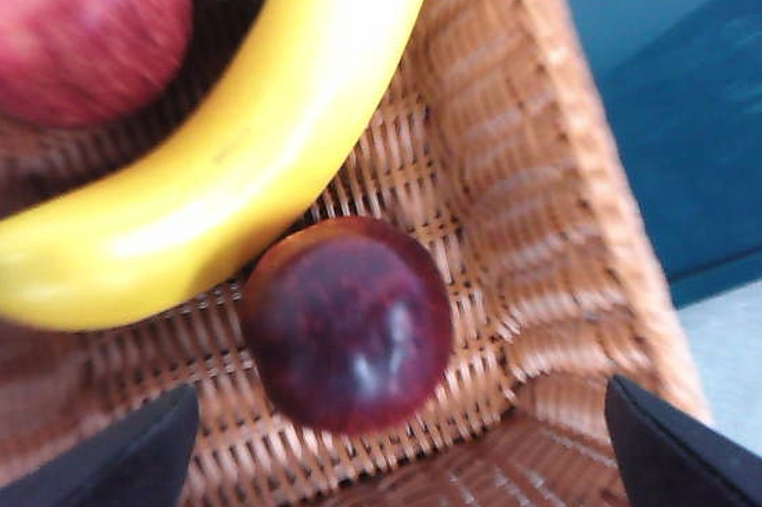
Quick one: is the plum near x=349, y=323 under 3 cm wide?
a. Yes
b. No
=> b
Tell me how far into the scene the yellow banana near x=216, y=178 sits, measured from the camera.
a. 7.7 cm
b. 16.8 cm
c. 36.9 cm
d. 3.5 cm
=> b
Please tell me the depth of the plum near x=349, y=323 as seen from the camera.
a. 62.6 cm
b. 7.5 cm
c. 30.9 cm
d. 15.3 cm
=> d
What is the distance between the camera and the red apple-like fruit near x=69, y=18?
a. 14.9 cm
b. 28.2 cm
=> a
What distance is there between the yellow banana near x=216, y=178 and the plum near x=349, y=323?
a. 25.0 cm
b. 53.4 cm
c. 5.5 cm
d. 11.7 cm
=> c
